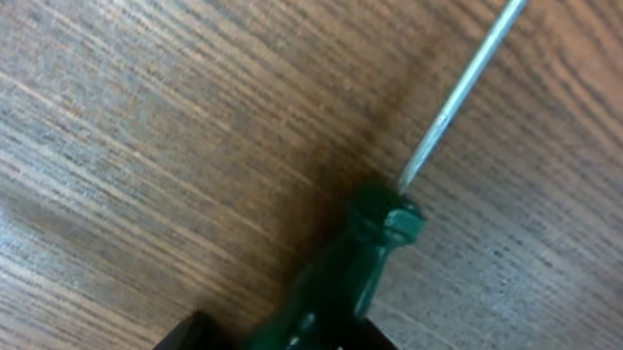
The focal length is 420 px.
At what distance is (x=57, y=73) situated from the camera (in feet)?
0.251

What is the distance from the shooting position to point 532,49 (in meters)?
0.086

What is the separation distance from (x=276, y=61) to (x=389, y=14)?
0.023 meters

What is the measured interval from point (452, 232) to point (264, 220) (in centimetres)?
4.2

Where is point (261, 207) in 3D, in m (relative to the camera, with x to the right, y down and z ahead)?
(-0.011, 0.007, 0.088)

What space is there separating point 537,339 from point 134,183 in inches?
4.02

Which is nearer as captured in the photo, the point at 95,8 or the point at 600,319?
the point at 95,8

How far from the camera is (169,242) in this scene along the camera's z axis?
0.288 ft

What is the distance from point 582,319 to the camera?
105mm

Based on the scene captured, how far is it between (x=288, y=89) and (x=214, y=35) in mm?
17

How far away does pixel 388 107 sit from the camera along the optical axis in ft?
0.279

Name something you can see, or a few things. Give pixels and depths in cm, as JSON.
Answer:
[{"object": "screwdriver", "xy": [325, 301], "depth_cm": 8.4}]

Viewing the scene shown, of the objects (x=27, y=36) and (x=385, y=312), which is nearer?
(x=27, y=36)

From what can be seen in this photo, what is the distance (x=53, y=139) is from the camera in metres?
0.080

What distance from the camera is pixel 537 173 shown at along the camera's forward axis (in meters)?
0.093

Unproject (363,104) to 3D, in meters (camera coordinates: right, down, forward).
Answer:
(0.010, -0.014, 0.085)

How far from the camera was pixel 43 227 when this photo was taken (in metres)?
0.084
